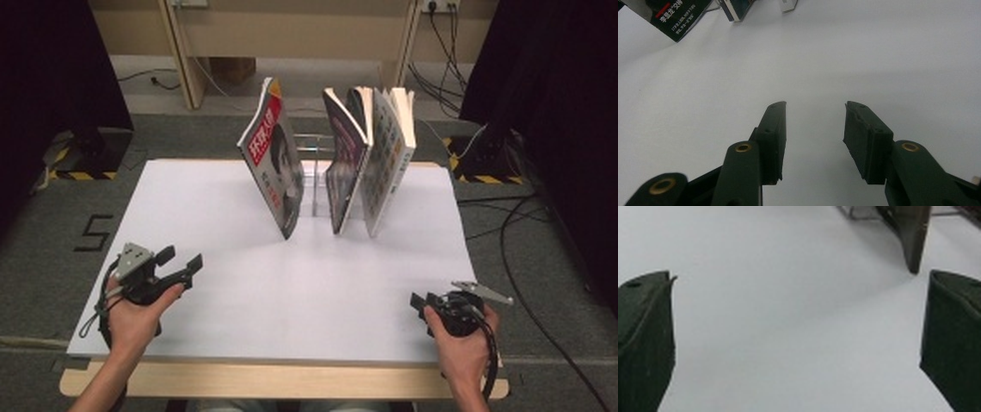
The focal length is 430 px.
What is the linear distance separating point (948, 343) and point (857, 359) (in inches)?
6.06

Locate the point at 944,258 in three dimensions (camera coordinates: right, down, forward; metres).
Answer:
(0.112, -0.040, 0.344)

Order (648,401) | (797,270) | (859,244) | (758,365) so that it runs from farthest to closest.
(859,244) > (797,270) > (758,365) > (648,401)

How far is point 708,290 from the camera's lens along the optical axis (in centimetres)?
26.3

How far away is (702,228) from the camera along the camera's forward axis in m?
0.31

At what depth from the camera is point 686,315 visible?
244mm

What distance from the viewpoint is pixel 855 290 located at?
0.29 metres

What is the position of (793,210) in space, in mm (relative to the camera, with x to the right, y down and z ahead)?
(-5, -82, 352)

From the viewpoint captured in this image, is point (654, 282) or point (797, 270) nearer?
point (654, 282)

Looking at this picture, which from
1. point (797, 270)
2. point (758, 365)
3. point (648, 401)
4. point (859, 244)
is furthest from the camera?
point (859, 244)

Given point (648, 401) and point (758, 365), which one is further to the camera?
point (758, 365)

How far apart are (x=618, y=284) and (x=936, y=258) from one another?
23.4cm

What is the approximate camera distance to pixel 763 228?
1.064ft

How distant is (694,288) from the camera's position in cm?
26.2

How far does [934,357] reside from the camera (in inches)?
4.09

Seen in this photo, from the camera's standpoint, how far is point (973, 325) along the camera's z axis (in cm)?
8.8

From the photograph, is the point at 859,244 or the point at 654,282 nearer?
the point at 654,282

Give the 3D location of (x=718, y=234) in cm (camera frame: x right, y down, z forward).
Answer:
(-6.0, -5.4, 30.7)

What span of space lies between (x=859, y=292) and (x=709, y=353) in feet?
0.37

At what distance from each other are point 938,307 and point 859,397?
0.455 ft

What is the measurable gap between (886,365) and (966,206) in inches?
8.45

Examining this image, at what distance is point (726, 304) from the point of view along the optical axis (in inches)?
10.16

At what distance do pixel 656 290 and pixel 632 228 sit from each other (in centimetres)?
22.6
